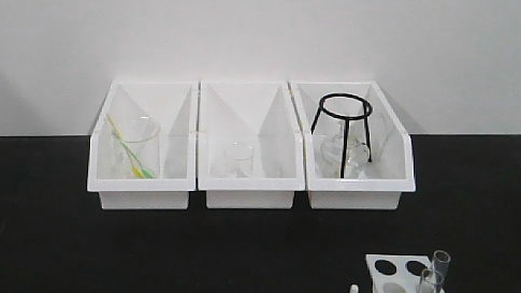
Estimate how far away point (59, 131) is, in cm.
98.3
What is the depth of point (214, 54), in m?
0.93
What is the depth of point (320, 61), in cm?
92.5
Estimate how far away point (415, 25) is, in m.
0.91
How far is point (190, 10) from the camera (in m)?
0.89
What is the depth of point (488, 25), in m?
0.91
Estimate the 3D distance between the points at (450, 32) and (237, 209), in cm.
48.1
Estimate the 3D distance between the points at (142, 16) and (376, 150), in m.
0.46
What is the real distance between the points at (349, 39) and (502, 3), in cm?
25.9
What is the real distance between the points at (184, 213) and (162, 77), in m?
0.26
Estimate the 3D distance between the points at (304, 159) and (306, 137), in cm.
3.4
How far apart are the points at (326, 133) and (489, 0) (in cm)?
35.6
